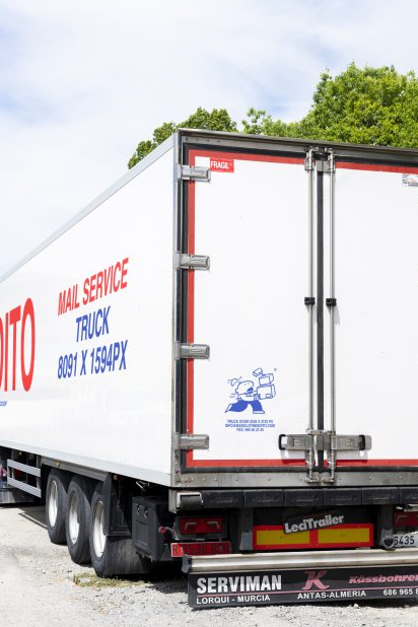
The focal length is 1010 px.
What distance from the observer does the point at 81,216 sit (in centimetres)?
1082

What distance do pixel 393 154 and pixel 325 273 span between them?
3.99ft

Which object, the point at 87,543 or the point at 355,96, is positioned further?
the point at 355,96

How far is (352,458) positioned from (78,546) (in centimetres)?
367

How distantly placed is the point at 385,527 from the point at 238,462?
146 centimetres

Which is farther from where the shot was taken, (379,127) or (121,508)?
(379,127)

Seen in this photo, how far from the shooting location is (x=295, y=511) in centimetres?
817

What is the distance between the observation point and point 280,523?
26.7 ft

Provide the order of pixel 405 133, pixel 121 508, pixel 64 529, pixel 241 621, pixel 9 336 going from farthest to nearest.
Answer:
pixel 405 133
pixel 9 336
pixel 64 529
pixel 121 508
pixel 241 621

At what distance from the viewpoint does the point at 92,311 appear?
1011 cm

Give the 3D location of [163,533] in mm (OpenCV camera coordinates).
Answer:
(-362, 1761, 8086)

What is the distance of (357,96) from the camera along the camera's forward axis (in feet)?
99.1

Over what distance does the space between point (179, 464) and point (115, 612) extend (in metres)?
1.40

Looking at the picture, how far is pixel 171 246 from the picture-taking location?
7907 mm

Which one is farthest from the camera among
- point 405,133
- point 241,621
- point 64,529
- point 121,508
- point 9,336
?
point 405,133

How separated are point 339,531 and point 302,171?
2.96 m

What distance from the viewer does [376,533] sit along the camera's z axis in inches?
331

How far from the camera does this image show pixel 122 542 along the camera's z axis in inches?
364

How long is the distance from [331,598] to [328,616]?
30 centimetres

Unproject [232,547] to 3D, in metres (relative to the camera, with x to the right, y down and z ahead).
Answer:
(0.19, 1.87, 8.07)

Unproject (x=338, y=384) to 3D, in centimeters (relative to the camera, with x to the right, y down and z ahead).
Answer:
(104, 57, 810)

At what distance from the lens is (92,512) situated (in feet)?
32.9

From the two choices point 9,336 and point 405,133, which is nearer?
point 9,336
